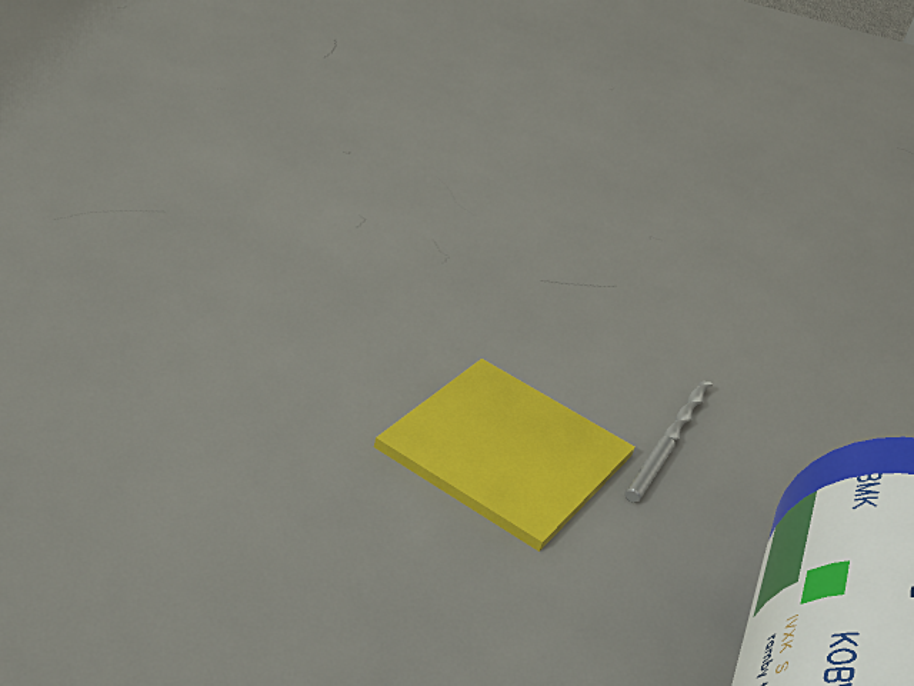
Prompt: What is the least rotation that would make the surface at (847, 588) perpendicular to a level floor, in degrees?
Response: 50 degrees

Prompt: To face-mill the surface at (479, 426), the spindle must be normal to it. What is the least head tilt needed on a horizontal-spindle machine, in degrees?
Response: 90 degrees

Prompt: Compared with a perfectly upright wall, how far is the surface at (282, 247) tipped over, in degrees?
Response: 90 degrees

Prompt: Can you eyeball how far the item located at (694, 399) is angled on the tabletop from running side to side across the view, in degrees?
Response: 62 degrees

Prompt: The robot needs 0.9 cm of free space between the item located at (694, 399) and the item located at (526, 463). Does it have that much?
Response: no

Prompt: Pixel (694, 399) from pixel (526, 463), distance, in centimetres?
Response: 7.1 cm

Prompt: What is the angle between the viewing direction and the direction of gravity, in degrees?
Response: 55 degrees

